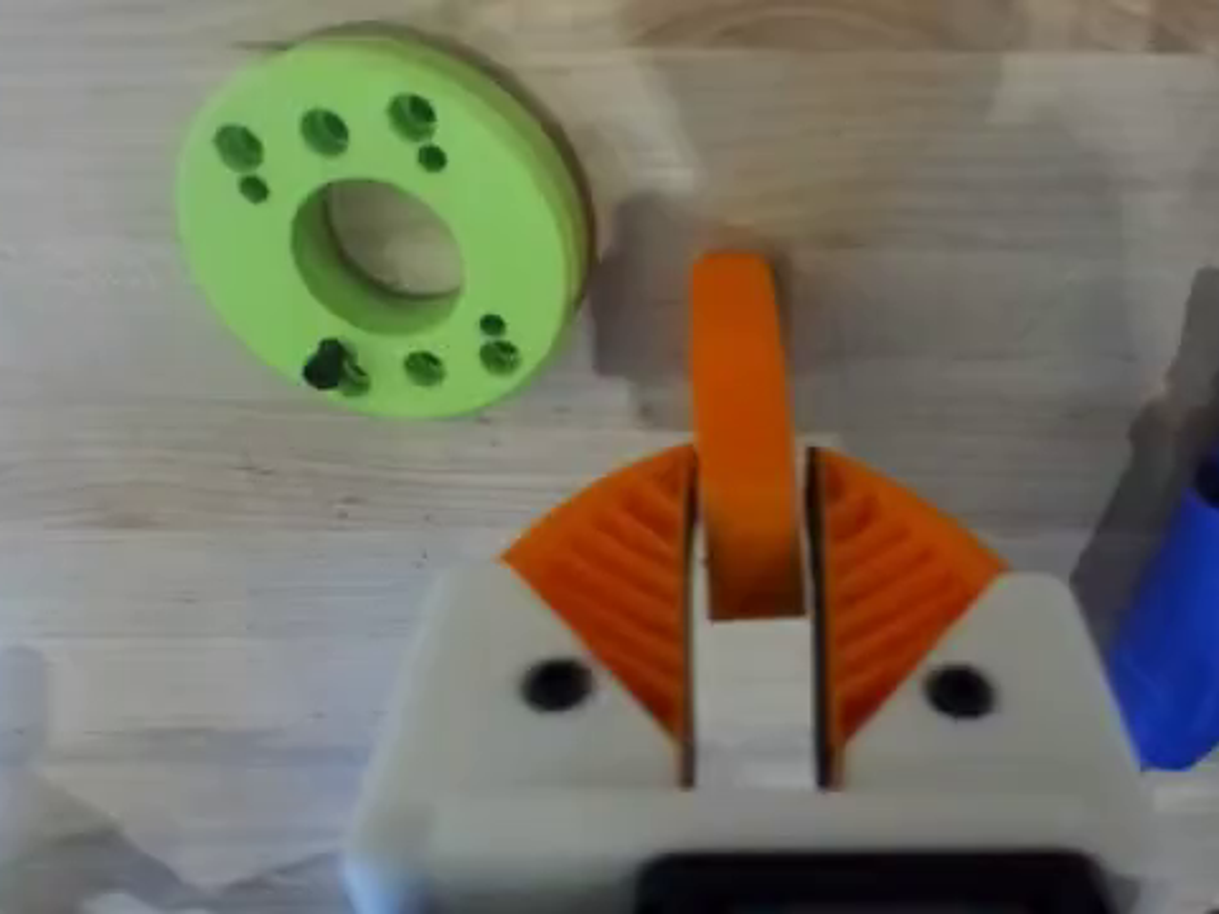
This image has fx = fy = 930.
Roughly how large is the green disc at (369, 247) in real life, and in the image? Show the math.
Physical size ≈ 8.0 cm
Endpoints: (305, 382), (458, 61)
Apparent size = sqrt((458 - 305)^2 + (382 - 61)^2) = 356 px
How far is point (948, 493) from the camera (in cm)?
27.6
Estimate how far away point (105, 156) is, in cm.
21.5
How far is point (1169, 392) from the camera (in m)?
0.257
